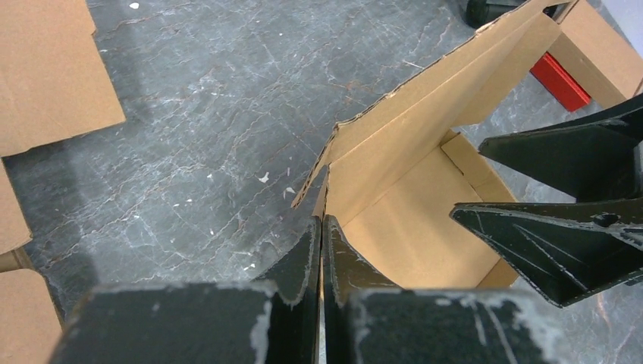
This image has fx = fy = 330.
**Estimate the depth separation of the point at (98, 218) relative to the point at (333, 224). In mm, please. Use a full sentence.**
Subtracting the depth of the point at (333, 224) from that of the point at (98, 218) gives 120 millimeters.

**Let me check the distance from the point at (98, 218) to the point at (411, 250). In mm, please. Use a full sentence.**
The straight-line distance between the point at (98, 218) and the point at (411, 250) is 264 millimeters.

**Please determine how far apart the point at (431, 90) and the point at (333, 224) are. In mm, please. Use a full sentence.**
A string stretched from the point at (431, 90) to the point at (333, 224) would measure 86 millimeters.

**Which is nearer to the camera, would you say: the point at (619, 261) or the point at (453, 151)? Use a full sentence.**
Looking at the point at (619, 261) and the point at (453, 151), what sits nearer the lens is the point at (619, 261).

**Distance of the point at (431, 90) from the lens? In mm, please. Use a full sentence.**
The range from the camera to the point at (431, 90) is 162 millimeters.

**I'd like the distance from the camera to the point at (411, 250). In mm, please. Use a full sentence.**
The camera is separated from the point at (411, 250) by 308 millimeters.

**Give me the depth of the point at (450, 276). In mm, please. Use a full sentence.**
The estimated depth of the point at (450, 276) from the camera is 313 millimeters.

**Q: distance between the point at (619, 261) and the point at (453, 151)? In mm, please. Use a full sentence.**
A straight line from the point at (619, 261) to the point at (453, 151) would be 189 millimeters long.

